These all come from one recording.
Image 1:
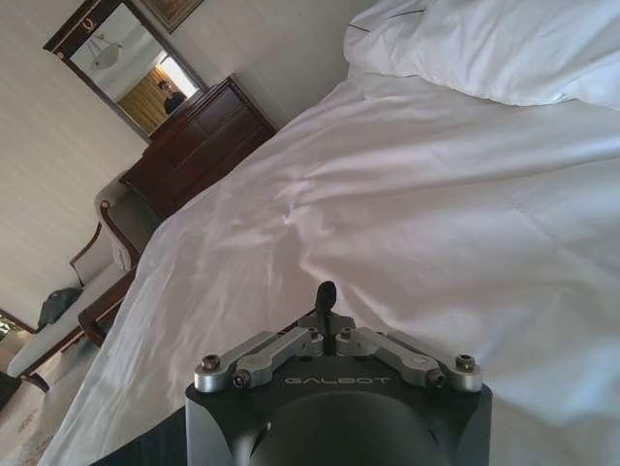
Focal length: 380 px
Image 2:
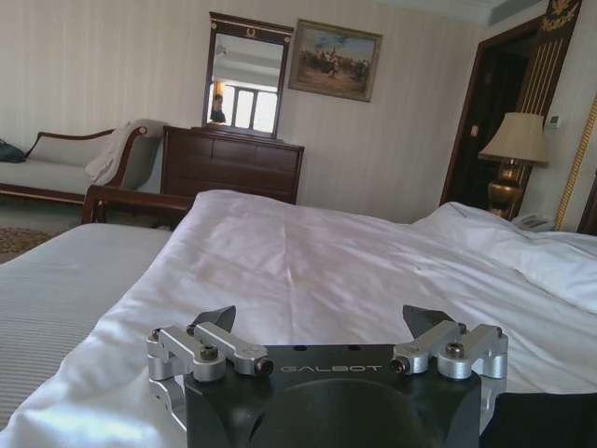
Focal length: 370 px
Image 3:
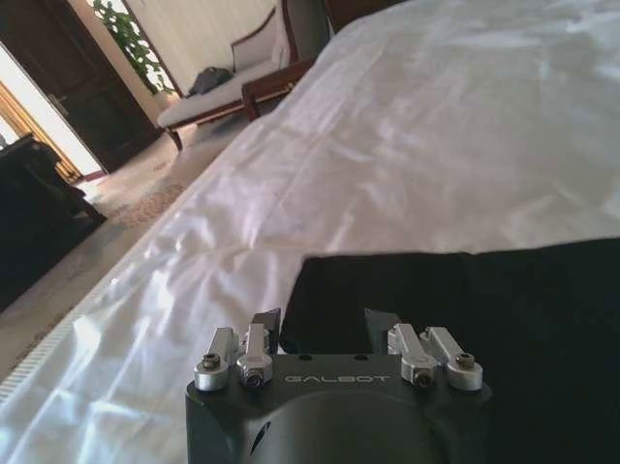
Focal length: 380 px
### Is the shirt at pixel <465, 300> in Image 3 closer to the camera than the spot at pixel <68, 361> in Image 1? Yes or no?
yes

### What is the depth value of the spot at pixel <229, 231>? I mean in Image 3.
0.55 meters

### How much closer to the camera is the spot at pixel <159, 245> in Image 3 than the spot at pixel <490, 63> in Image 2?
2.83 meters

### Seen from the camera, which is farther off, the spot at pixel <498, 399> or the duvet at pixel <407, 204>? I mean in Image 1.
the duvet at pixel <407, 204>

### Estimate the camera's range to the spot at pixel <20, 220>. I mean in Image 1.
3.41 meters

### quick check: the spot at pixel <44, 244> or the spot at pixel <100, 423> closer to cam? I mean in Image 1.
the spot at pixel <100, 423>

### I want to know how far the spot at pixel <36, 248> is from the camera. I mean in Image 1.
3.53 meters

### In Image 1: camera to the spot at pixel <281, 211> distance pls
0.78 meters

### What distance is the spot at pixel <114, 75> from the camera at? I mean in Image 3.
4.48 meters

